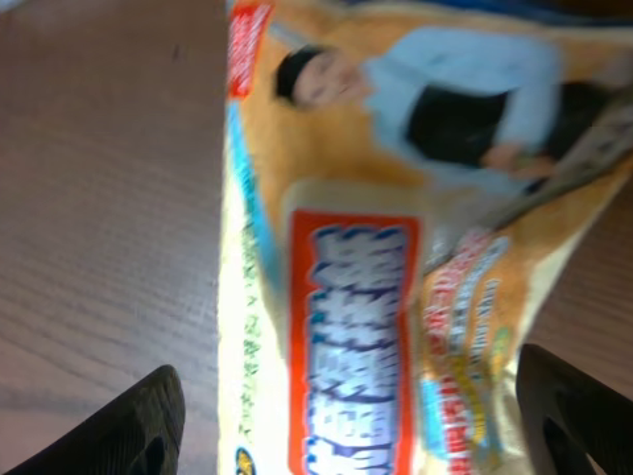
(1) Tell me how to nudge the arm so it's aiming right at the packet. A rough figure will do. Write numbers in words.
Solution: right: three centimetres, then up: five centimetres
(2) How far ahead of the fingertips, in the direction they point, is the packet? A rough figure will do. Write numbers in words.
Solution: three centimetres
